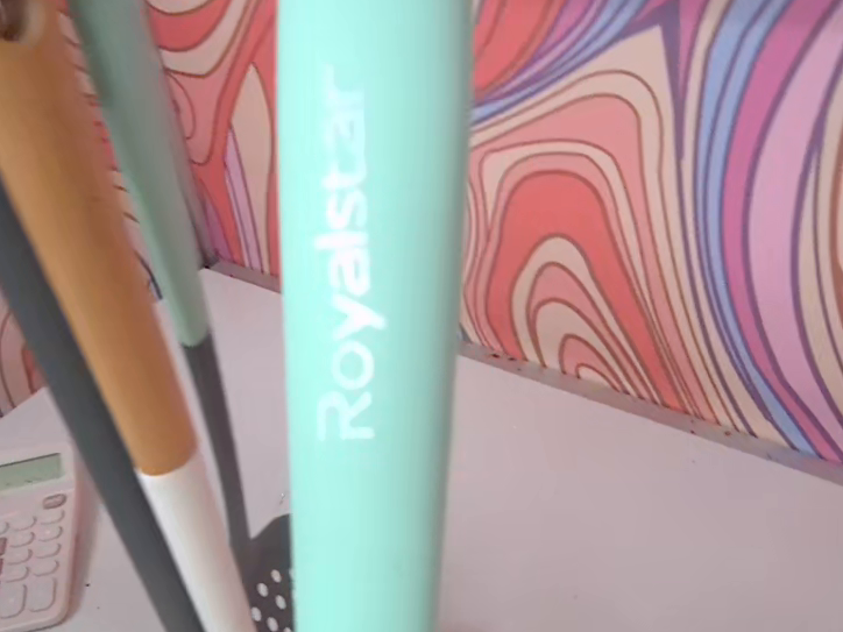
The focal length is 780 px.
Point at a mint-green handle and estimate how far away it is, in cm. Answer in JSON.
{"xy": [372, 25], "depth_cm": 6.2}
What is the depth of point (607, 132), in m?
0.557
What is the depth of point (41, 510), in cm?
60.0
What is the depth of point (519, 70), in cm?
57.4
